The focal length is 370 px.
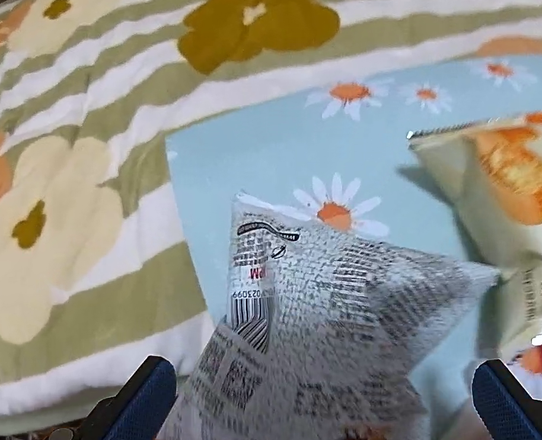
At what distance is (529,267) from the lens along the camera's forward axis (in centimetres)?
12.6

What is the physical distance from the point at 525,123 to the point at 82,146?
511 mm

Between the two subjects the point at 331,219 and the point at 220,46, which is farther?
the point at 220,46

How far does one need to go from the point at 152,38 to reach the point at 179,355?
50.1 cm

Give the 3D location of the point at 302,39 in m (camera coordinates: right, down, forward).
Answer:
(0.039, -0.281, 0.516)

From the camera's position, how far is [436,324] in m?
0.121

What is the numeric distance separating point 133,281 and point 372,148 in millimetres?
286

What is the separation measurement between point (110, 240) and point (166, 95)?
209mm

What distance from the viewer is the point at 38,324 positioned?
1.180 feet

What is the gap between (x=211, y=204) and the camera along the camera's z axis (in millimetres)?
204

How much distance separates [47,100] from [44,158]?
0.149m

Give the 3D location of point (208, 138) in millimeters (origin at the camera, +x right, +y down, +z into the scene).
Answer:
(-41, -52, 228)

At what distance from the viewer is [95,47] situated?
1.848 ft

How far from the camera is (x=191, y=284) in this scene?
36.2 centimetres

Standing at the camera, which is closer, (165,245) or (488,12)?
(165,245)

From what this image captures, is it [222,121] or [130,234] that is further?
[130,234]

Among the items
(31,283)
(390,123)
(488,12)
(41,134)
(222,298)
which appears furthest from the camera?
(488,12)

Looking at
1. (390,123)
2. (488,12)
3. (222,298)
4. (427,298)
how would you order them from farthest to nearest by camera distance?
(488,12) > (390,123) > (222,298) > (427,298)

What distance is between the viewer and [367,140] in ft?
0.697

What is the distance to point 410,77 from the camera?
0.241m

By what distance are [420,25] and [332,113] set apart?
455 millimetres

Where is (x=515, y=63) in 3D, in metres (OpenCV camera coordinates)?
(0.207, -0.148, 0.250)

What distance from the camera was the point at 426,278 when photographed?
0.117 m
